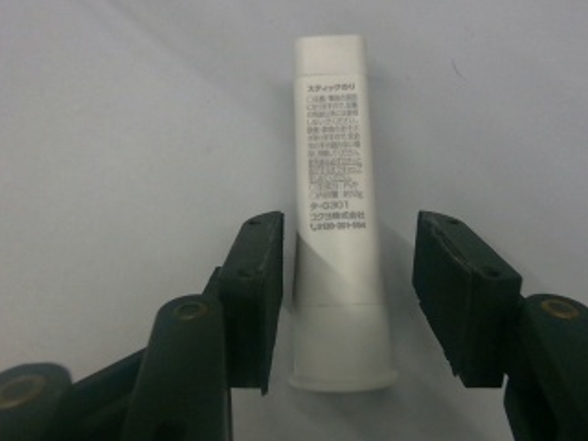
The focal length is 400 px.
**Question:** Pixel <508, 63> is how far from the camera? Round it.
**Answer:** It's roughly 12 centimeters from the lens.

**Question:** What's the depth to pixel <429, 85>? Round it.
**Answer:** The depth is 13 centimeters.

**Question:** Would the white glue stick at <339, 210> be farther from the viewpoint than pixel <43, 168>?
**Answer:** no

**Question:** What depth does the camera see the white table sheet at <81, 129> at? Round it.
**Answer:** I'd say 13 centimeters.

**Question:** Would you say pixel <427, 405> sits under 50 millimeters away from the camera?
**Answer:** no

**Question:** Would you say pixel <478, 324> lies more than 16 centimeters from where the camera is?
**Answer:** no

